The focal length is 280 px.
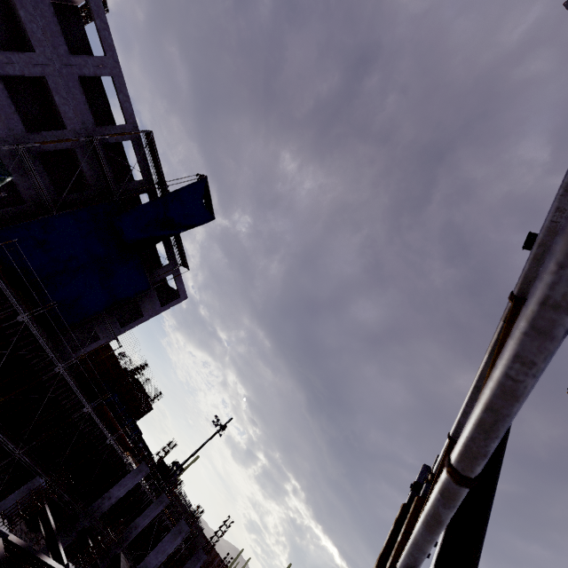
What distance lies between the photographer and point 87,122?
64.2 ft

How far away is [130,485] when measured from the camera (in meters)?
18.9

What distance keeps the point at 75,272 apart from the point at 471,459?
82.9 ft

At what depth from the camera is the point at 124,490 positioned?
61.1 feet

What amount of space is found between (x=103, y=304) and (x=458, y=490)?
2665cm

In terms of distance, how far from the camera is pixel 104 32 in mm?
18719

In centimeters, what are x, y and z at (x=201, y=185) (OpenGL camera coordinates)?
(-745, 880, -2548)

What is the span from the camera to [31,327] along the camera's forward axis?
16.7m

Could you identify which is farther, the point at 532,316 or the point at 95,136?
the point at 95,136

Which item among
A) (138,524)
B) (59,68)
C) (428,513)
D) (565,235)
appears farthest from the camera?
(138,524)

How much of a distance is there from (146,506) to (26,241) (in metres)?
28.2

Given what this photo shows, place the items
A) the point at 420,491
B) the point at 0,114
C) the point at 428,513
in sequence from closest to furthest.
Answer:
the point at 428,513 → the point at 420,491 → the point at 0,114

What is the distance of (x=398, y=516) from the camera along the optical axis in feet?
4.00

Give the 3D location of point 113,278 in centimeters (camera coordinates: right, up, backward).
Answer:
(-1355, 46, -2253)

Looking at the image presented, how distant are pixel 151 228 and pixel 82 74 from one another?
10.5m

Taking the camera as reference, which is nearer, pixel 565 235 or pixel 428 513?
pixel 565 235

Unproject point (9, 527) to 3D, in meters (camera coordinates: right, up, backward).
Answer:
(-8.72, -7.73, -9.02)

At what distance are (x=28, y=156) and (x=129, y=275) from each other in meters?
9.80

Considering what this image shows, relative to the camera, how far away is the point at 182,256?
27.5 m

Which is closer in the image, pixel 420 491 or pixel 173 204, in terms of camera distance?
pixel 420 491

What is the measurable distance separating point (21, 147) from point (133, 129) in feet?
25.0

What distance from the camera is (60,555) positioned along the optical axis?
1220cm

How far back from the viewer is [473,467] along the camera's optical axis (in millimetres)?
358
